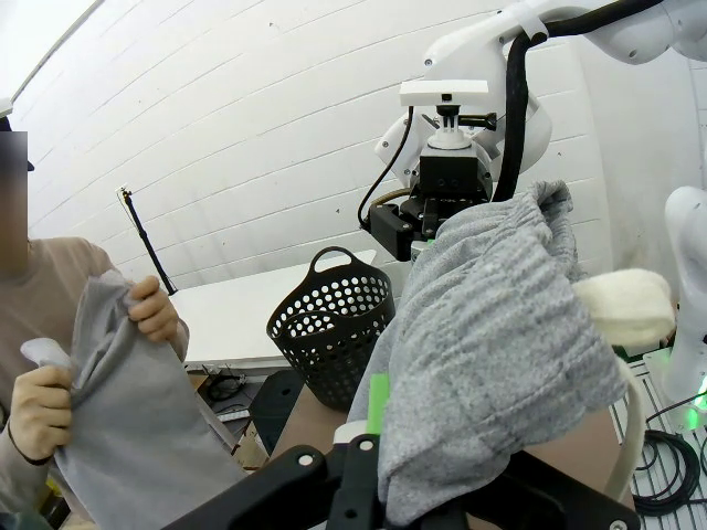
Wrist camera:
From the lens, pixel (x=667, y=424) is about 0.55m away.
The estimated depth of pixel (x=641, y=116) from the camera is 1.28m.
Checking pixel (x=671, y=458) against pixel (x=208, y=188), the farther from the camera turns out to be pixel (x=208, y=188).
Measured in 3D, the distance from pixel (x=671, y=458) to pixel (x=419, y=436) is 0.75m.
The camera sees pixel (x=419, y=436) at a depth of 0.08m.
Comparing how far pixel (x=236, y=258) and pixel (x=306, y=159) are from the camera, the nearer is pixel (x=306, y=159).
